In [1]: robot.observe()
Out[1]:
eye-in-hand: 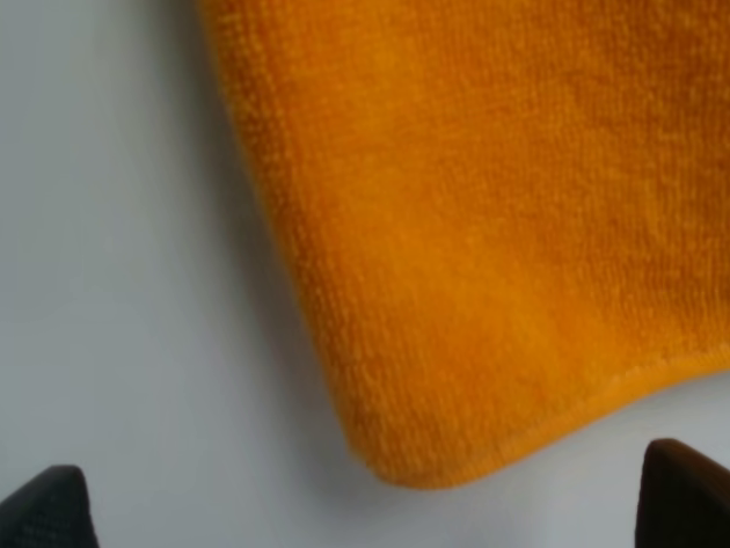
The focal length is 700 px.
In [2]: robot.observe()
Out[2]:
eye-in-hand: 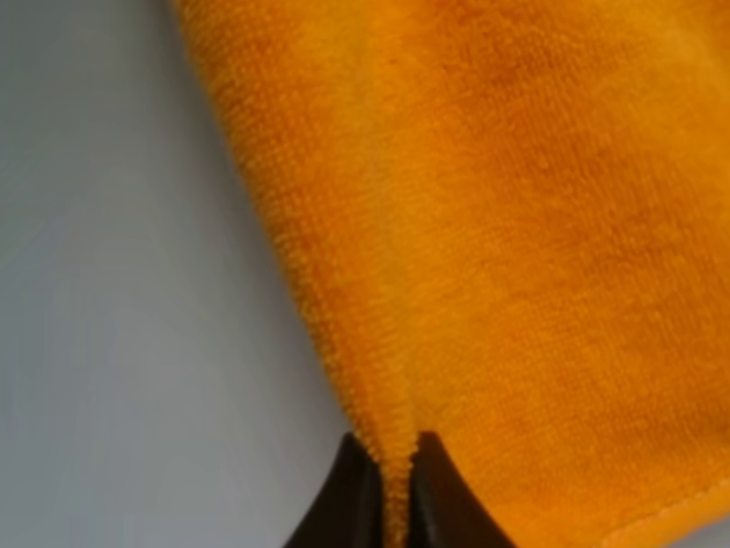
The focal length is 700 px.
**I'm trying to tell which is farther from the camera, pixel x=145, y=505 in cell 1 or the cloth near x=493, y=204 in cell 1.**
Pixel x=145, y=505 in cell 1

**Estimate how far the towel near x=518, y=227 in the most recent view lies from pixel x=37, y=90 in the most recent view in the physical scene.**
114 mm

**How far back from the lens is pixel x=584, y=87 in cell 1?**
117 mm

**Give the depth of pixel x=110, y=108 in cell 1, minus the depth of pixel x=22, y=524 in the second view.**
-67 mm

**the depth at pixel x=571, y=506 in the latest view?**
161 mm

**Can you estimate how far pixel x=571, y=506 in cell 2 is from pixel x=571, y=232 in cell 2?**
62 mm

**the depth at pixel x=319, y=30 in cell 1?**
95 mm

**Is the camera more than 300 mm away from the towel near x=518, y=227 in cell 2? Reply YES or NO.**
NO

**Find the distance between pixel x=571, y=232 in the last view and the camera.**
162 mm

